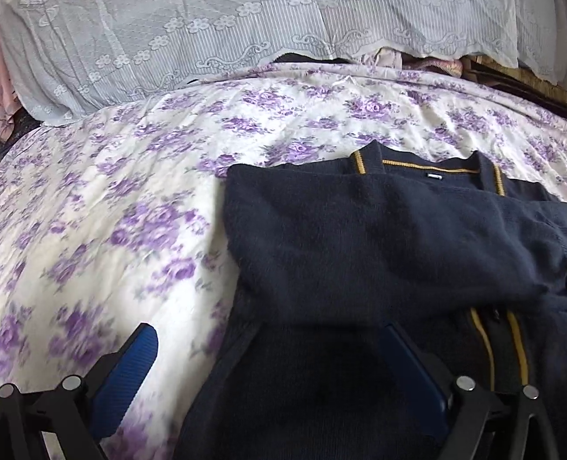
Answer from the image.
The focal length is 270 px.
Could you estimate how far pixel (259, 95) is from the camera?
Answer: 384 mm
How far off is pixel (287, 223) from whoever took this picture?
Answer: 177 mm
Work out how far pixel (375, 179) is from the camera's viewpoint.
Answer: 198 mm
What depth would a depth sensor at the camera report for pixel (223, 45)?
Answer: 492 mm
How much depth separates pixel (55, 247) from pixel (105, 49)?
Answer: 287 mm
